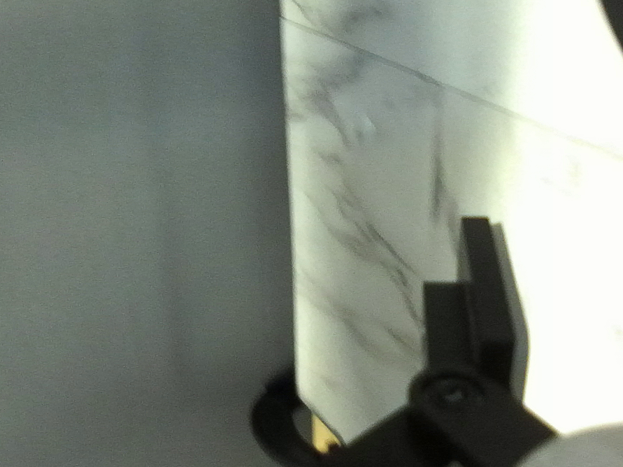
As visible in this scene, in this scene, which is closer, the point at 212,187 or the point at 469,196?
the point at 469,196

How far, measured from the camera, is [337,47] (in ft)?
1.46

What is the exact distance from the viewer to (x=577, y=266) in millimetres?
323

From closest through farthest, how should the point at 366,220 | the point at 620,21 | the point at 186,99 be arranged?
the point at 620,21
the point at 366,220
the point at 186,99

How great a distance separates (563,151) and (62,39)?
0.987ft

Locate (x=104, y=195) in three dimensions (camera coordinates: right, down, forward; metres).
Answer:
(-0.133, -0.025, 0.511)

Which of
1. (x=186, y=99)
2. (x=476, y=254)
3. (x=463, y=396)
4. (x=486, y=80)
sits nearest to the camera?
(x=463, y=396)

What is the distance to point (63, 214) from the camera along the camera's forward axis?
1.652 ft

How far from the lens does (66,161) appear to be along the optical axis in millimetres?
491

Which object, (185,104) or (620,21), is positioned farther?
(185,104)

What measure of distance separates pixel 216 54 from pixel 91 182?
0.376ft

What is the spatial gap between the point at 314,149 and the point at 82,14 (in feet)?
0.52

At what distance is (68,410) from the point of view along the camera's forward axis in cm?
56.4

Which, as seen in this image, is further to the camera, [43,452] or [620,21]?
[43,452]

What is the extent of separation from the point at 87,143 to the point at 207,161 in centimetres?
8.0

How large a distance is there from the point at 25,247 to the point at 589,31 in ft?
1.21

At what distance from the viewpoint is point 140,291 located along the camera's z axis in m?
0.55

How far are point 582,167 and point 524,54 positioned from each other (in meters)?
0.06

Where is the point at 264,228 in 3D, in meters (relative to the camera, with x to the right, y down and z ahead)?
(-0.034, -0.004, 0.577)

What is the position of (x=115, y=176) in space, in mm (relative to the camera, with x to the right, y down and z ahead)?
(-125, -37, 508)

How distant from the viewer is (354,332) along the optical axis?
0.52m

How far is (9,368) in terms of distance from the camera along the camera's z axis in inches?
20.80

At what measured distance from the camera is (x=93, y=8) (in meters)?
0.46
